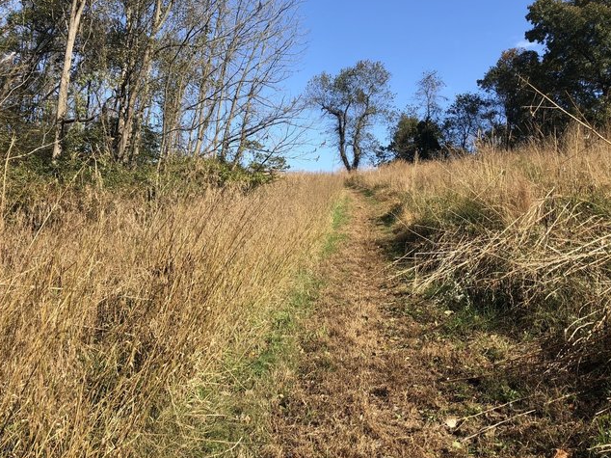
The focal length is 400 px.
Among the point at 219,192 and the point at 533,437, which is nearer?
the point at 533,437

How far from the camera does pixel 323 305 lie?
4.96m

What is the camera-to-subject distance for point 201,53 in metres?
9.93

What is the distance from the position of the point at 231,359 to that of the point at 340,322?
1.39 meters

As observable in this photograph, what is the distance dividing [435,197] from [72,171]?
7157 mm

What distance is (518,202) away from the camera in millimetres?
5067

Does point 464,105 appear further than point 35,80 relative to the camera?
Yes

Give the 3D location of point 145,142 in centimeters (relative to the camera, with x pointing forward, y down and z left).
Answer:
(1023, -226, 418)

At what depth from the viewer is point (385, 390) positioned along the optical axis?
3079mm

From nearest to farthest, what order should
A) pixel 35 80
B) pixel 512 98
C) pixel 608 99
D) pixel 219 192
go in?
pixel 219 192
pixel 35 80
pixel 608 99
pixel 512 98

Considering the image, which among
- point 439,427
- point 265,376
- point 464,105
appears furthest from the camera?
point 464,105

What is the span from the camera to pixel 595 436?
224 centimetres

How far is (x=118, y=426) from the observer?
6.76 ft

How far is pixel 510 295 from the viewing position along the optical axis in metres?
3.94

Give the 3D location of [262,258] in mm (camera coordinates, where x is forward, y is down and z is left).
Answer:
(4485, 332, 485)

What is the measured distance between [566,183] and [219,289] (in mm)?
4043

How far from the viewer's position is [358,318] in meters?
4.43

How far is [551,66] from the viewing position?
21.4 m

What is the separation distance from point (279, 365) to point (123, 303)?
1477mm

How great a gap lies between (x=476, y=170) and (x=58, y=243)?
6.69 metres

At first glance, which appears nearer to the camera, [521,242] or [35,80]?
[521,242]

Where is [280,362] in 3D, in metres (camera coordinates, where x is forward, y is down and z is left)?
(3.51, 1.15, 0.22)

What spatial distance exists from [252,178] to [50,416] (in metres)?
8.28
